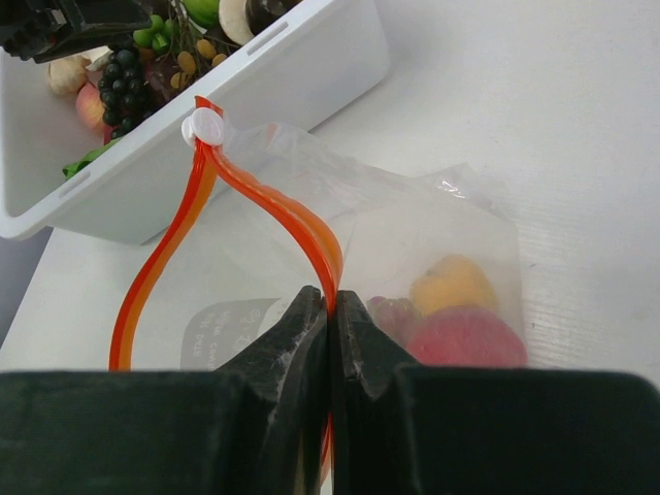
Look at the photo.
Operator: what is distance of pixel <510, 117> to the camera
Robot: 390 mm
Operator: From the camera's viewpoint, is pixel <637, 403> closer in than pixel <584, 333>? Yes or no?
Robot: yes
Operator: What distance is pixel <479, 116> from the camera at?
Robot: 403 mm
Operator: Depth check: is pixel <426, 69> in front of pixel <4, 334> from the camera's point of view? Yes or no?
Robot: yes
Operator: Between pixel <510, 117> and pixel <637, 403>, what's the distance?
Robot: 404 mm
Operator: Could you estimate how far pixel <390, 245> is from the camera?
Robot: 413 mm
